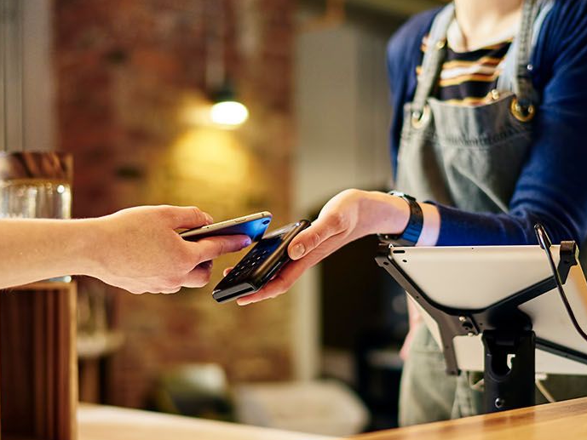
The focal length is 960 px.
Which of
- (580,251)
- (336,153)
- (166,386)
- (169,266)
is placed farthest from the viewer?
(336,153)

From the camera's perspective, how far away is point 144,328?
15.7ft

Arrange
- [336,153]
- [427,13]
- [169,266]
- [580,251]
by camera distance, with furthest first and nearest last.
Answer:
[336,153] → [427,13] → [580,251] → [169,266]

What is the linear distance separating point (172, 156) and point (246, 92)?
0.63 metres

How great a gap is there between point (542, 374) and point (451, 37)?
61cm

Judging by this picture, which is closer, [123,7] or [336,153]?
[123,7]

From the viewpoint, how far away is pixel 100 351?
4470mm

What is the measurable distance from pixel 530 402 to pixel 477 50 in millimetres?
670

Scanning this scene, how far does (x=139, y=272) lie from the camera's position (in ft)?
3.93

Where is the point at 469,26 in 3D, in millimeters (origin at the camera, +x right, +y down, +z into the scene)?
(297, -325, 1623)

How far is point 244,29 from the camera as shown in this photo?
5.28 m

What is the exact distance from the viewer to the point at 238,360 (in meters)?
5.18

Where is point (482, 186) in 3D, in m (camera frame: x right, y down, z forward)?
(0.30, -0.05, 1.52)

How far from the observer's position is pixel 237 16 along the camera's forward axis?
526 centimetres

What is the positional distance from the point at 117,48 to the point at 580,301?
156 inches

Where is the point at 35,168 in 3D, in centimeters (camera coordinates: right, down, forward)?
(-42, -8, 159)

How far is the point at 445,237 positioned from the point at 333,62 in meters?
5.22

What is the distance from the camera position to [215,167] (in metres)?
5.07

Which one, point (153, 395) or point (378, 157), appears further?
point (378, 157)

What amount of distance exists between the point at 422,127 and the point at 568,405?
70cm

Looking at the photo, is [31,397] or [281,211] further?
[281,211]

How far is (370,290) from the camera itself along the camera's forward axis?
631cm

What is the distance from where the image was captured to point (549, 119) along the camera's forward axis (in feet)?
4.64
